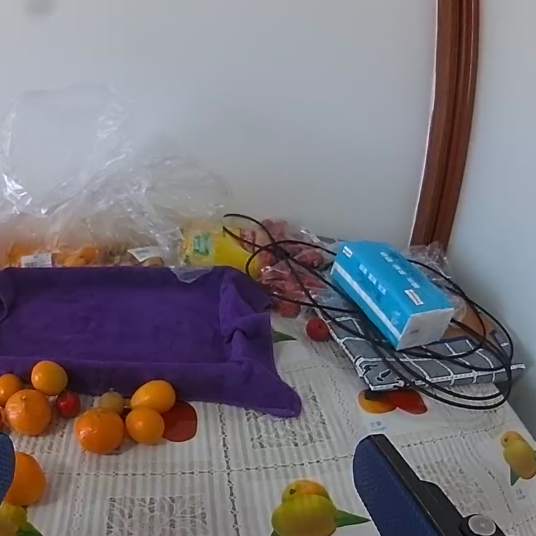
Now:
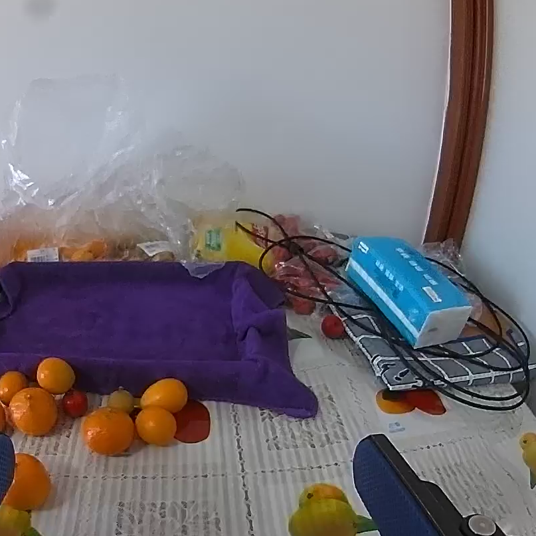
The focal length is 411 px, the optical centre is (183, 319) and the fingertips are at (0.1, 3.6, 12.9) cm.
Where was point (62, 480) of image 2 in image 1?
[57, 477]
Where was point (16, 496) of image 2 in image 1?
[13, 493]
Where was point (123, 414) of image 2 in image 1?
[113, 414]
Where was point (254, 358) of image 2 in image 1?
[239, 360]
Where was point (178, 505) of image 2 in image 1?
[166, 501]
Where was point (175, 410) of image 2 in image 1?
[163, 410]
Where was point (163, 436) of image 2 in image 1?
[151, 435]
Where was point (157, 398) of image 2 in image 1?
[146, 398]
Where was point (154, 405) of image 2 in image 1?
[143, 405]
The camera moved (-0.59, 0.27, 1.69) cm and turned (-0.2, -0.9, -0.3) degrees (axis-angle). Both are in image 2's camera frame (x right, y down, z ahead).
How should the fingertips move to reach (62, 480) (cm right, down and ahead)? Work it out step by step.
Match in image 1: (57, 477)
Lens distortion: too large to triangulate
Estimated depth ≈ 30.1 cm
Right of the camera ≈ -9.7 cm
Down from the camera ≈ 12.9 cm
Offset = (right, down, depth) - fingertips = (-9.7, 12.9, 30.1) - (0.1, 3.6, 12.9) = (-9.8, 9.3, 17.2) cm
If I closed now, would that point be between the fingertips? no
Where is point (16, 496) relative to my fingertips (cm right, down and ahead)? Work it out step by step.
Match in image 1: (13, 493)
Lens distortion: too large to triangulate
Estimated depth ≈ 26.2 cm
Right of the camera ≈ -12.2 cm
Down from the camera ≈ 12.9 cm
Offset = (right, down, depth) - fingertips = (-12.2, 12.9, 26.2) - (0.1, 3.6, 12.9) = (-12.3, 9.3, 13.3) cm
If I closed now, would that point be between the fingertips? no
